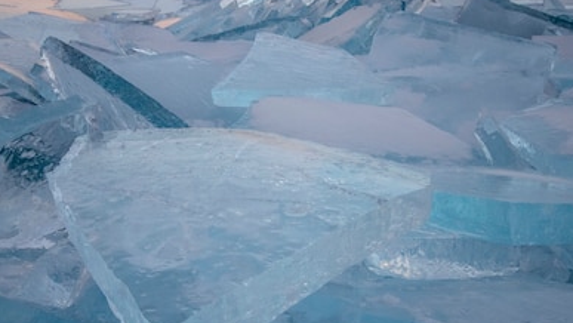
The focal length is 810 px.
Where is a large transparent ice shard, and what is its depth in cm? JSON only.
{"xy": [222, 230], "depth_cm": 204.4}
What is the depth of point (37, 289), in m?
2.230
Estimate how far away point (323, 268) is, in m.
1.979
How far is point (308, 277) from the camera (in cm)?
194.3
